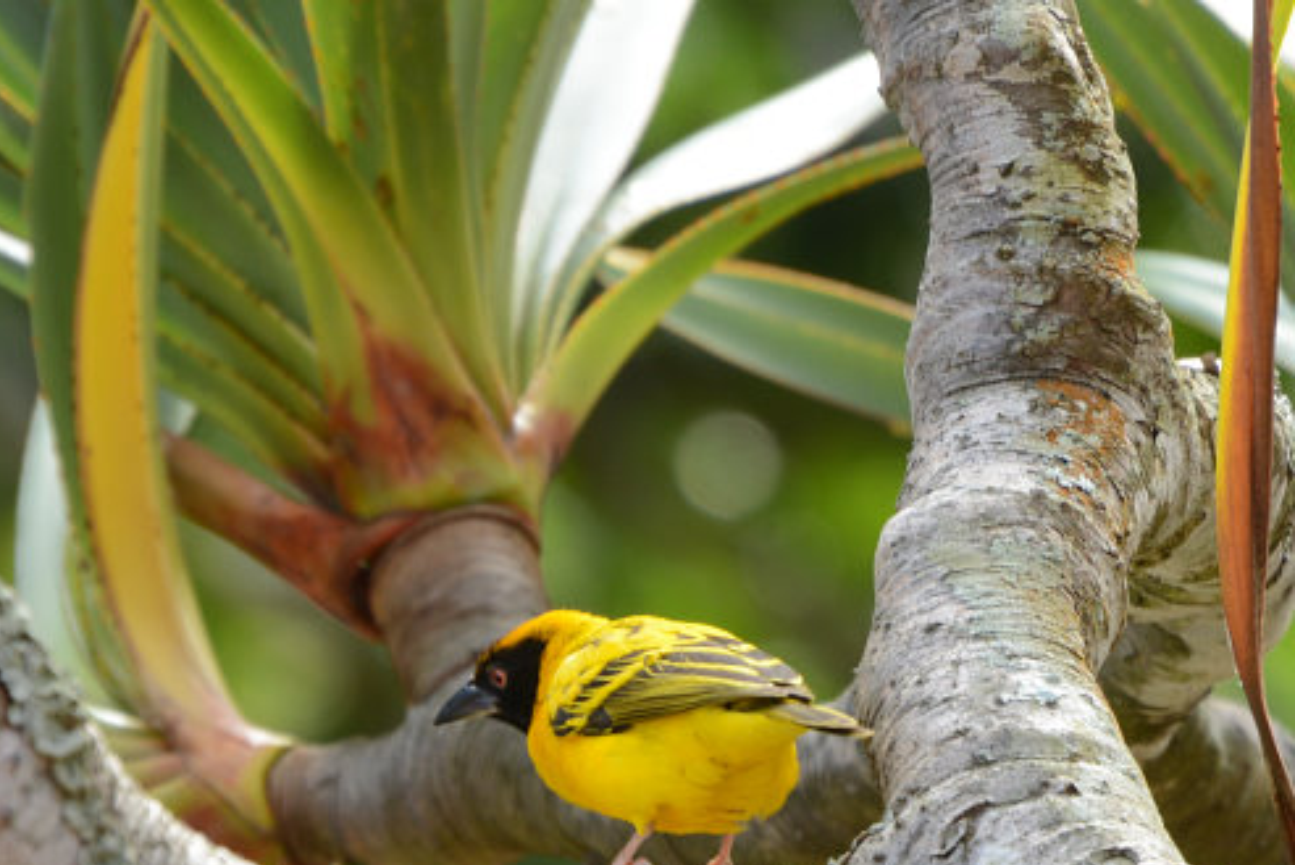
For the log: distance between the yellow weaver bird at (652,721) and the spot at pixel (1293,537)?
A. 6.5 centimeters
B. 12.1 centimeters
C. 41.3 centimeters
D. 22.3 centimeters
D

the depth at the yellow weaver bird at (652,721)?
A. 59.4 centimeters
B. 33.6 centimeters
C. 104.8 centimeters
C

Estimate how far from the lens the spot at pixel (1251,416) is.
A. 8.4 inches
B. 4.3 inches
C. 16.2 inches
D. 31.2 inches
D

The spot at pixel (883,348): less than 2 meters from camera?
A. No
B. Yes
B

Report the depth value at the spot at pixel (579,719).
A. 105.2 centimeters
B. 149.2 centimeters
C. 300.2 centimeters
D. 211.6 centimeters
A

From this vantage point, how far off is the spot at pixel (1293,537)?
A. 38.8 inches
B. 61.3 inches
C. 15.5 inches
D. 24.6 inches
A

